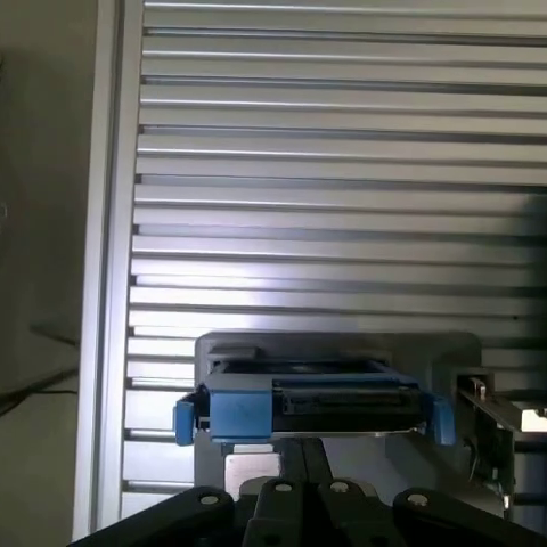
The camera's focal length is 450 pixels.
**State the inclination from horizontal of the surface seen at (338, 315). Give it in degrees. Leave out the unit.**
0

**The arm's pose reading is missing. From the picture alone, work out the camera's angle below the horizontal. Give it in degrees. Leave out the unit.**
87

